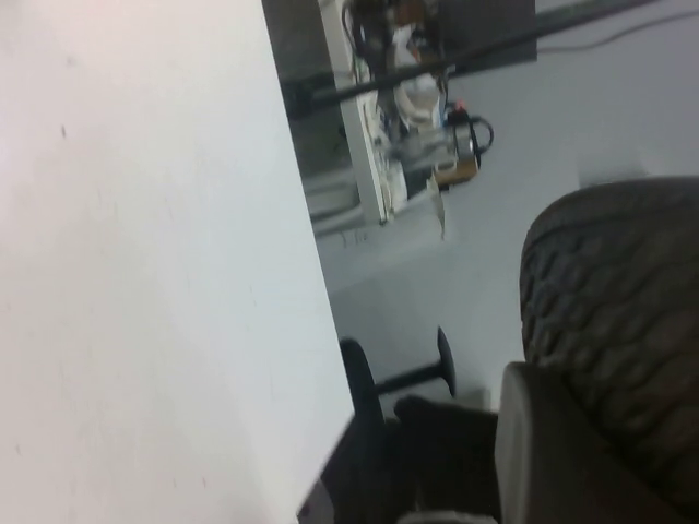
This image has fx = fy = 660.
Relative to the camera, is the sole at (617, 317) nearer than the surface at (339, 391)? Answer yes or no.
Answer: Yes
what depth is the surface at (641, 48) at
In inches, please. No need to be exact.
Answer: The camera is 100 inches from the surface at (641, 48).
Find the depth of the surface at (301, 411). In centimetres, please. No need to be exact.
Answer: Roughly 64 centimetres.
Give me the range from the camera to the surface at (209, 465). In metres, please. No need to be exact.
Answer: About 0.45 metres from the camera.
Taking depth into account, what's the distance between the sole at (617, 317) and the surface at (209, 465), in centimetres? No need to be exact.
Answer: That's roughly 39 centimetres.
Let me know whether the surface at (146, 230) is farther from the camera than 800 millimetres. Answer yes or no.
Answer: No
